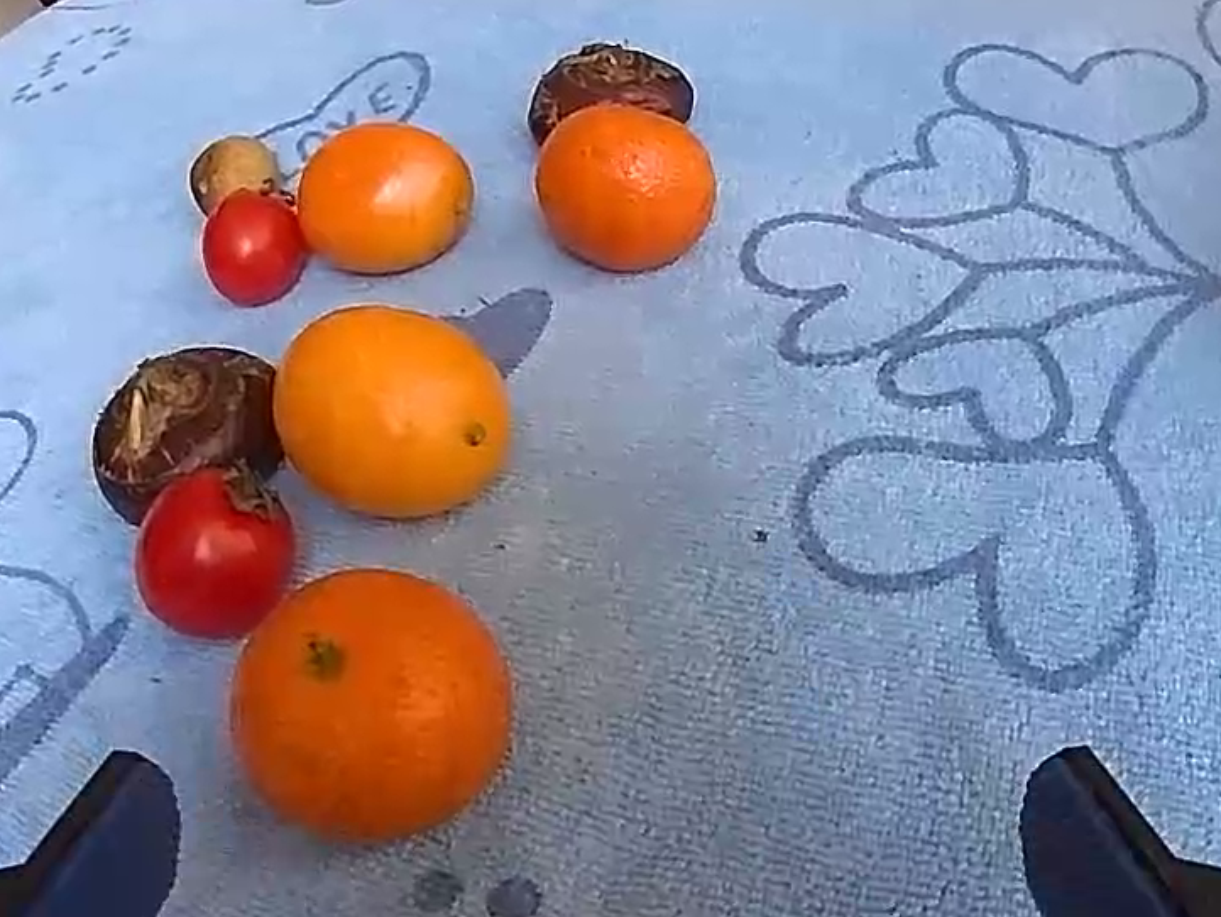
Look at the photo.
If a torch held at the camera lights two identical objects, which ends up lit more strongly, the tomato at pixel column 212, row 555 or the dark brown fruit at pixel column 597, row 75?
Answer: the tomato
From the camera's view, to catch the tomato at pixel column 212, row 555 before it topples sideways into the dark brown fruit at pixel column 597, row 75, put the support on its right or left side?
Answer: right
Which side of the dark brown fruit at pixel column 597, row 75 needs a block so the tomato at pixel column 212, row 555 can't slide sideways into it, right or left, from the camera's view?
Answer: left
